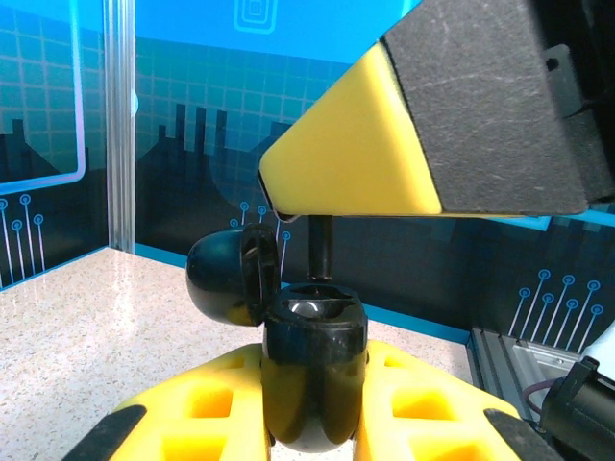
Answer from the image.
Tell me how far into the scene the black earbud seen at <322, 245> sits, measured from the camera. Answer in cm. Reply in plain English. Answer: I'd estimate 9.5 cm.
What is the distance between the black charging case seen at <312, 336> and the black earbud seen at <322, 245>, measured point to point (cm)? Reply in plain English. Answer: It's about 3.4 cm.
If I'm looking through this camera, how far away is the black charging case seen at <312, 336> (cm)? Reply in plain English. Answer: Its depth is about 6.5 cm.
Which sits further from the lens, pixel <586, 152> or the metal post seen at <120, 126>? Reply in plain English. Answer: The metal post seen at <120, 126> is the more distant one.
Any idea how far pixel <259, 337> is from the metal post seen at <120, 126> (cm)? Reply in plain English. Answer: I get 49.6 cm.
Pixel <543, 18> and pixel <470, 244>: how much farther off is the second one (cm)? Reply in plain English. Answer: Close to 54.0 cm.
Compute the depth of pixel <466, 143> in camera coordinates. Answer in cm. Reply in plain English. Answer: 7.3 cm or so.
